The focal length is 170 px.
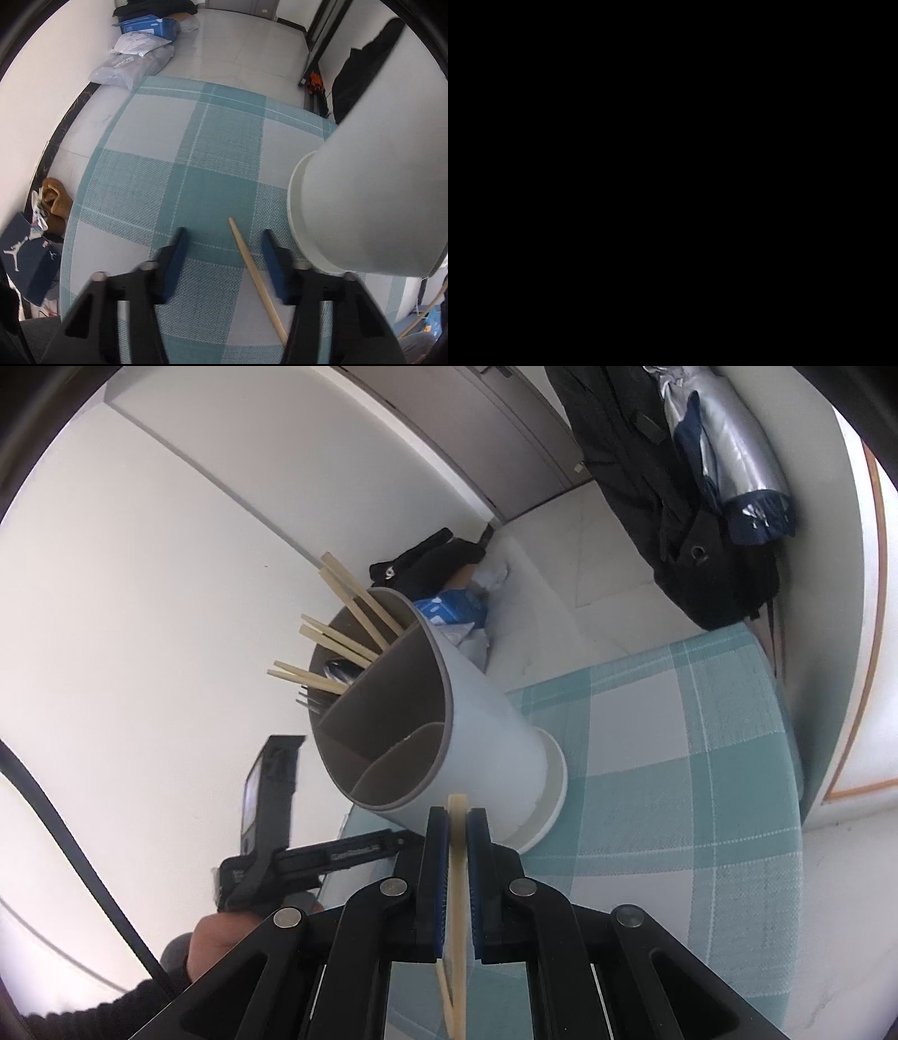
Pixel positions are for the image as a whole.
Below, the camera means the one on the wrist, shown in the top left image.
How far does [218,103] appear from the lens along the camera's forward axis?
0.515 ft

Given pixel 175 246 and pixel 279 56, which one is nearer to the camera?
pixel 175 246

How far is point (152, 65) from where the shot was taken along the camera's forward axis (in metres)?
0.647

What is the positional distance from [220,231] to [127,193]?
0.078 m

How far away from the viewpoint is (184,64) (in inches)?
30.07

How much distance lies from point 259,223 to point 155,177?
8.8 cm

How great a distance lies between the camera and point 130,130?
13.6cm

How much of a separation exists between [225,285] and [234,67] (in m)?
1.031

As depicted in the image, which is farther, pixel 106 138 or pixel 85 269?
pixel 106 138

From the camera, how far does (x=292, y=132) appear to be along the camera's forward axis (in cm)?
15.7

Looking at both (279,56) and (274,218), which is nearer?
(274,218)

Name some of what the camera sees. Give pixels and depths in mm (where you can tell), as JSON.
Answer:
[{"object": "white utensil holder", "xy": [372, 195]}, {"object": "checked tablecloth", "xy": [168, 173], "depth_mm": 129}, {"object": "loose chopstick", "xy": [256, 277], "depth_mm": 112}]

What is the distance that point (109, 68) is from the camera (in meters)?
0.564

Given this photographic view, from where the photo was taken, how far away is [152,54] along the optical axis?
0.626 meters

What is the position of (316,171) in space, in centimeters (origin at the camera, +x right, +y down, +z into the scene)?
(6.5, -1.4, 10.7)

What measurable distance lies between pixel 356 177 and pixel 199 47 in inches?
48.58

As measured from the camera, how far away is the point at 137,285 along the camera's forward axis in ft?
0.197

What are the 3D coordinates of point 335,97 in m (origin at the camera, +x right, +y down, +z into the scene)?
(0.330, -0.278, 0.376)
